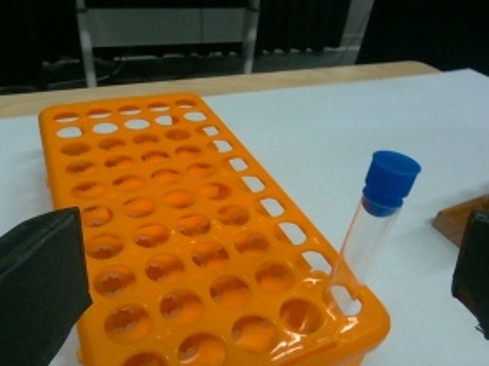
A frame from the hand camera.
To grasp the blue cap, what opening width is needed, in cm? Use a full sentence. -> Edge to edge, the blue cap spans 1.5 cm.
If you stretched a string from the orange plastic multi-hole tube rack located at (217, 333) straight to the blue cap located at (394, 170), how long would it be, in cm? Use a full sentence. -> A string stretched from the orange plastic multi-hole tube rack located at (217, 333) to the blue cap located at (394, 170) would measure 9.0 cm.
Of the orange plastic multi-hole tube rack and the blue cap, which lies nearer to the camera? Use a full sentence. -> Looking at the orange plastic multi-hole tube rack and the blue cap, the camera sits closer to the blue cap.
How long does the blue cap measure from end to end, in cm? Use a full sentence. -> Along its longest axis, the blue cap measures 2.3 cm.
